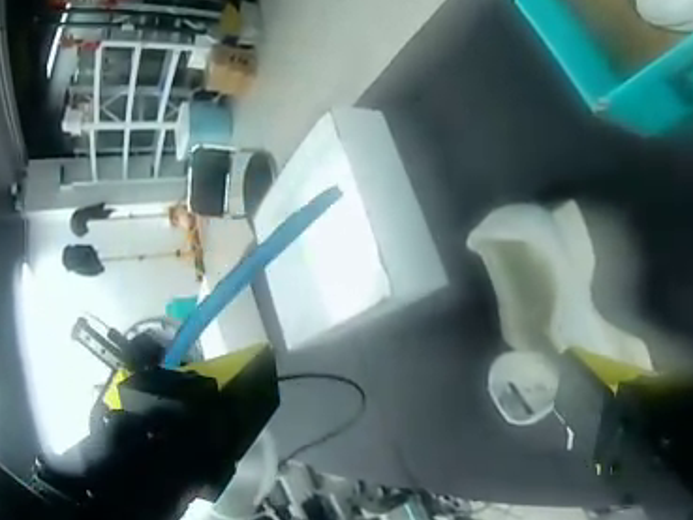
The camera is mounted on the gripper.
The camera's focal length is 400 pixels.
Along the camera's viewing axis, point (688,224) is 25.7 cm out.
In the real scene, point (307,151) and point (688,224) are separated by 53.2 cm, point to point.
Relative to the camera, point (136,248) sits at a depth of 432.4 cm.
